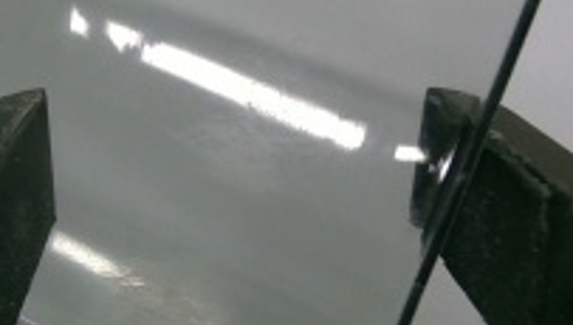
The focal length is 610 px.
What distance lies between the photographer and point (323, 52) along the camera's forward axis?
0.549 ft

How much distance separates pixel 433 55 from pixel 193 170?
70mm

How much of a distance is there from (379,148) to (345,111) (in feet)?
0.044

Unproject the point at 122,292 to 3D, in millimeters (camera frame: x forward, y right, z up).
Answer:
(140, -38, -30)

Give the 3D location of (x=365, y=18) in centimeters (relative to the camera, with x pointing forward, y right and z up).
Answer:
(17.0, 2.1, 4.0)

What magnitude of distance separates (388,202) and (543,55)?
0.194 ft

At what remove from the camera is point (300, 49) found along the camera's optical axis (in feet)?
0.551

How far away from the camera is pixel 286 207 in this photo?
14.9 centimetres

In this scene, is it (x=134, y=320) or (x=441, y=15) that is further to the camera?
(x=441, y=15)

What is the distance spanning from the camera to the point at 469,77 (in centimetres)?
16.1

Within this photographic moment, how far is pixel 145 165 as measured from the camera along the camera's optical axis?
158 mm

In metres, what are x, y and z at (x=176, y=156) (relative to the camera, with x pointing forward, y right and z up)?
(0.158, -0.029, 0.001)

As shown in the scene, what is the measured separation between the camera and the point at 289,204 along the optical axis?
0.149 metres

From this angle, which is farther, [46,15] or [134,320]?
[46,15]

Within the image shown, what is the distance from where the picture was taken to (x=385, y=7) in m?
0.171

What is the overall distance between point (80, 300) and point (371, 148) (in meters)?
0.079

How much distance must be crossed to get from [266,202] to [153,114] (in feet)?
0.133

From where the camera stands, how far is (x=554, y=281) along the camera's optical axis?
0.075 metres

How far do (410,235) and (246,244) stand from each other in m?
0.037

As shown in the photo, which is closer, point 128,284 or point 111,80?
point 128,284

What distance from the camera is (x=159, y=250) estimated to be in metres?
0.145
